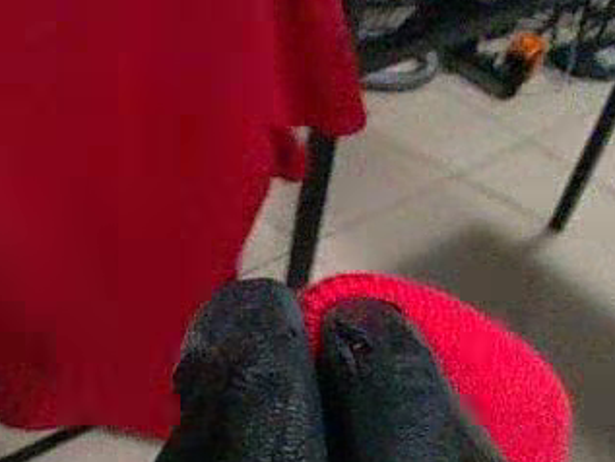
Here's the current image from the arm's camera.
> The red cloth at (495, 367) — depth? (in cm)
Its depth is about 12.2 cm.
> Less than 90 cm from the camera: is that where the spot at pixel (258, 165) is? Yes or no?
yes
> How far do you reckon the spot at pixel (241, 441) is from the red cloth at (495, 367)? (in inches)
Somewhere around 2.6 in.
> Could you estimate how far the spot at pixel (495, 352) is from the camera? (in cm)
I'd estimate 12.4 cm.
